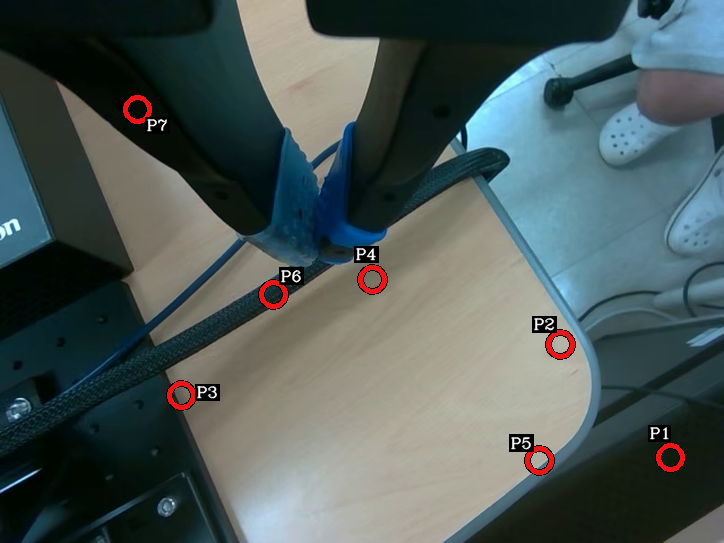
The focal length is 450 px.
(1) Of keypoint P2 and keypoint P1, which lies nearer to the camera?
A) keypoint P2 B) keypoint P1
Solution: A
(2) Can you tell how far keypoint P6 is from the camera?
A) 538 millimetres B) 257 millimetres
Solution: B
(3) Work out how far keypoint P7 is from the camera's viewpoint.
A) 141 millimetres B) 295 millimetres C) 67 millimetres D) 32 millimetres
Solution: C
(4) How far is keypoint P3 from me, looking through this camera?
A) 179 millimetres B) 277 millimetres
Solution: B
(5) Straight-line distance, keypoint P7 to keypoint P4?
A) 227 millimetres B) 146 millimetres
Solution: A
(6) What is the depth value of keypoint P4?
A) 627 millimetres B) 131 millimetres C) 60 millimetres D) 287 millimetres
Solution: D
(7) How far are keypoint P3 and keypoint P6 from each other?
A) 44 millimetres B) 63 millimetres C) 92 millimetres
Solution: C
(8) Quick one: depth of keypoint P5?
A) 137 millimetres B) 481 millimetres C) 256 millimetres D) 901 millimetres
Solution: C
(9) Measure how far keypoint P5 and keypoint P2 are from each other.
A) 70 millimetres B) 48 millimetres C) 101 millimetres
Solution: A
